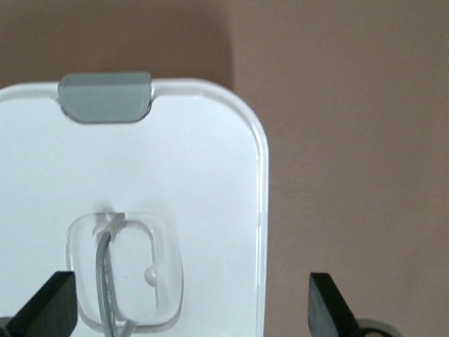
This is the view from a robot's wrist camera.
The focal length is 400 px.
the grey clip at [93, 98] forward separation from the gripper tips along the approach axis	119 mm
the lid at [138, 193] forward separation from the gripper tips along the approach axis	146 mm
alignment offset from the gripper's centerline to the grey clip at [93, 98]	Left 76 mm, up 84 mm
